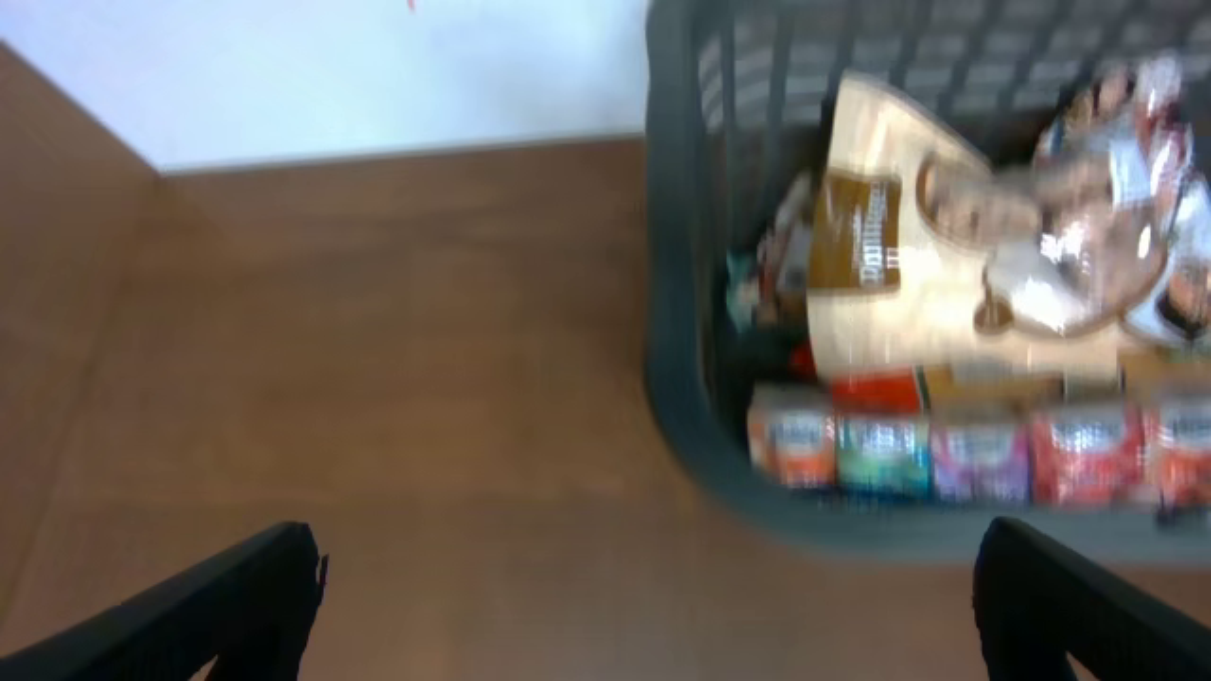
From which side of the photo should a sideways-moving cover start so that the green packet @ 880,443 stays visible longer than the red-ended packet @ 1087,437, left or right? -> right
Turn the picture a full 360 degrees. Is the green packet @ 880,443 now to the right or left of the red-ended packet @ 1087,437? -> left
